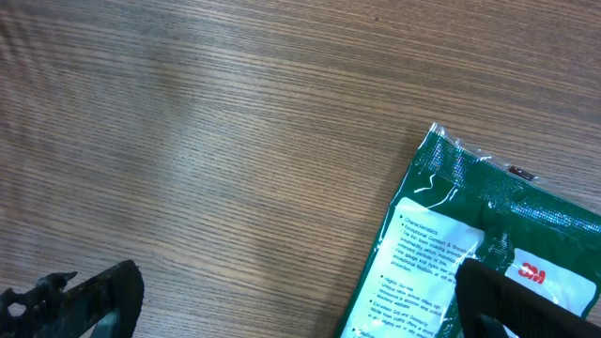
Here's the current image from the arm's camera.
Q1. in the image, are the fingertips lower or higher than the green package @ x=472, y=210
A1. lower

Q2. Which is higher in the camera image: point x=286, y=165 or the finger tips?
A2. point x=286, y=165

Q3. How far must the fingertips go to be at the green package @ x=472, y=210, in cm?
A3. 13 centimetres

